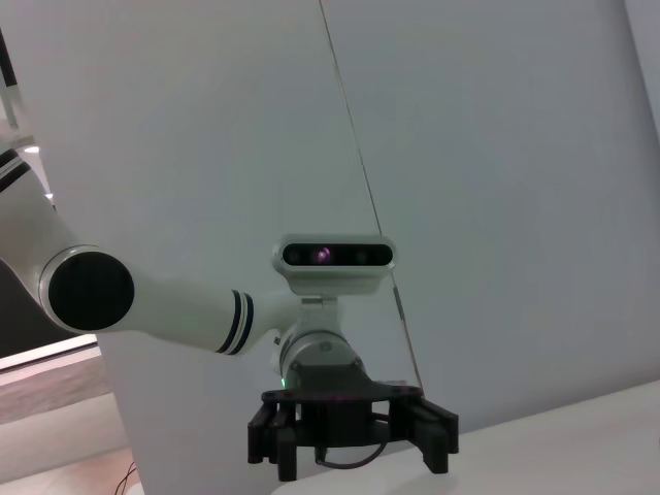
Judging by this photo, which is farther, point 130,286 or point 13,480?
point 13,480

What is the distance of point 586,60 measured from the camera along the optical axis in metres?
0.81

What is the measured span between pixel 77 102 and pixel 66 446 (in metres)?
3.74

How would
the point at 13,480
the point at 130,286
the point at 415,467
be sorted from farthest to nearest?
1. the point at 13,480
2. the point at 415,467
3. the point at 130,286

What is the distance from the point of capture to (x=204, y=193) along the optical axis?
806 millimetres

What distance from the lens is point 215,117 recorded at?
79.5 centimetres

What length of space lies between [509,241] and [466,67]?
234mm

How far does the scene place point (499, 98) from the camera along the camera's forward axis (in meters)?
0.81

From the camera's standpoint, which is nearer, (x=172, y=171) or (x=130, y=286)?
(x=130, y=286)

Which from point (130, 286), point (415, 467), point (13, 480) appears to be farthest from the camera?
point (13, 480)

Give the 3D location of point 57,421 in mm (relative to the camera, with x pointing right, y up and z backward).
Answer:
(-1746, -1076, -3940)

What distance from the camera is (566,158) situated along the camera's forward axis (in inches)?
32.60

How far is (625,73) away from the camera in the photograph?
81.8 cm

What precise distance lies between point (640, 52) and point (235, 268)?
57.8 cm

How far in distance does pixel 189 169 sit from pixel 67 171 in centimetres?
15.1

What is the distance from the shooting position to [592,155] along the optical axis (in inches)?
32.66

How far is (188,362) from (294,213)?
0.24 metres

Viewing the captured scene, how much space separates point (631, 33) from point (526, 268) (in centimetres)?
32.8

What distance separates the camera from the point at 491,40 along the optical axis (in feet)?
2.63

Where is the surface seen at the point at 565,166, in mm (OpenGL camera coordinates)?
(302, 109, -829)

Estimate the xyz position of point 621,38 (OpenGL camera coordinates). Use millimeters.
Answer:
(366, 271, -811)

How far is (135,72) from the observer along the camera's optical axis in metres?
0.78
